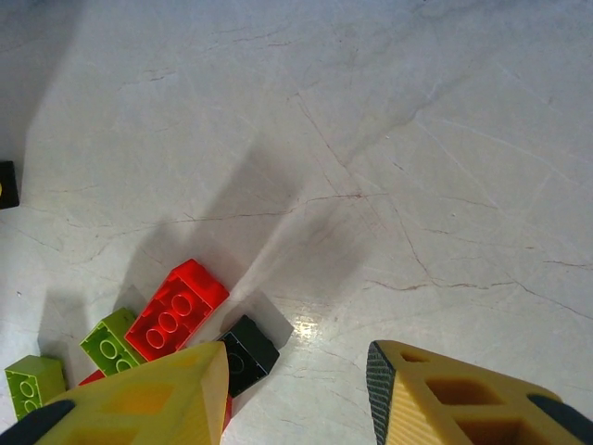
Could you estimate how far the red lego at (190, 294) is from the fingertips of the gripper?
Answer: Right now, the red lego at (190, 294) is 12.3 cm from the gripper tips.
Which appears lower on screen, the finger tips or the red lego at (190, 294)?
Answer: In the 2D image, the finger tips appear lower than the red lego at (190, 294).
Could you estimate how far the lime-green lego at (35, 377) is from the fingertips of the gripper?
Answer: Right now, the lime-green lego at (35, 377) is 25.8 cm from the gripper tips.
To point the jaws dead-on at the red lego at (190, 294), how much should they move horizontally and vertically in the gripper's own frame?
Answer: To line the gripper up with the red lego at (190, 294) in its own frame, it should move 5.8 cm to the left and 5.1 cm down.
